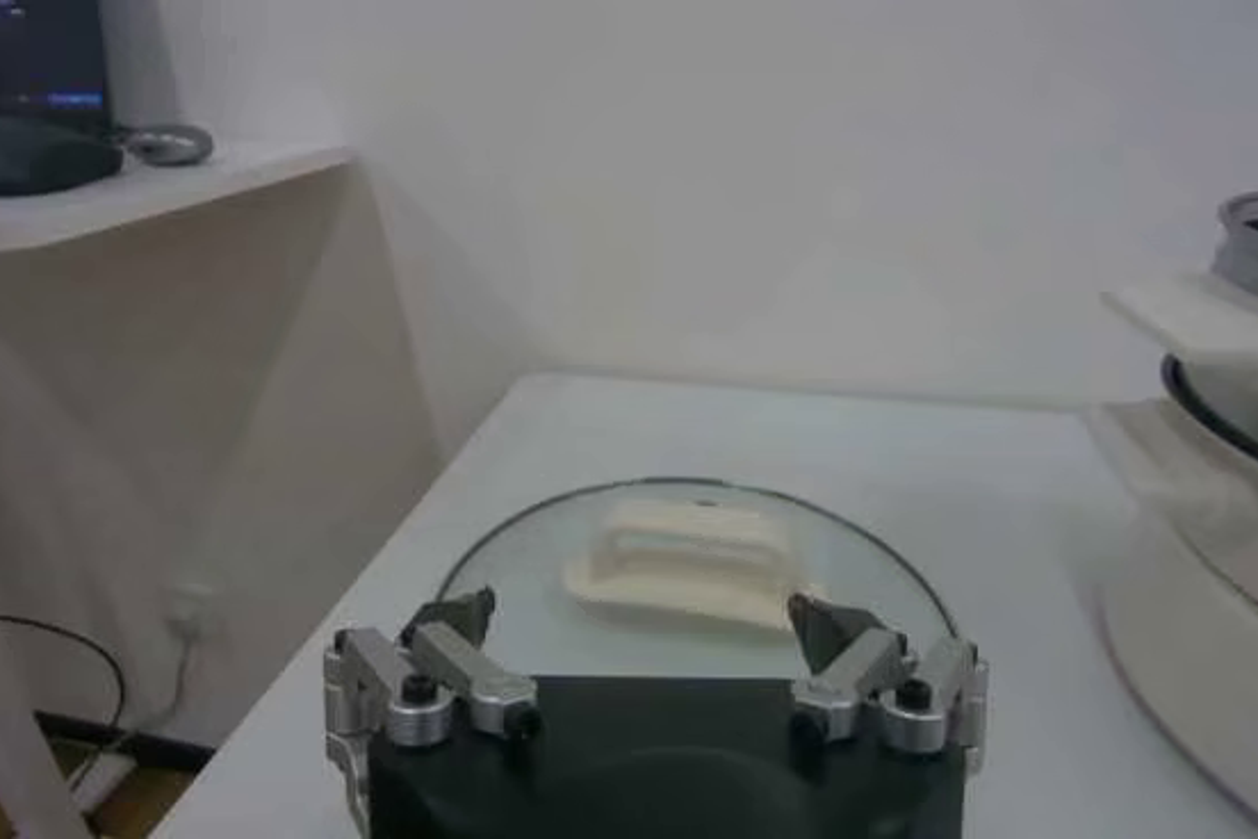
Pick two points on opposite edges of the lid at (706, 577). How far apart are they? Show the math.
Actual size ≈ 27.8 cm
Edge pixels: (450, 577), (919, 577)
Size in pixels = 919 − 450 = 469 px
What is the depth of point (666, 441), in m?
0.596
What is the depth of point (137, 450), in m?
0.929
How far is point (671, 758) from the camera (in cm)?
13.6
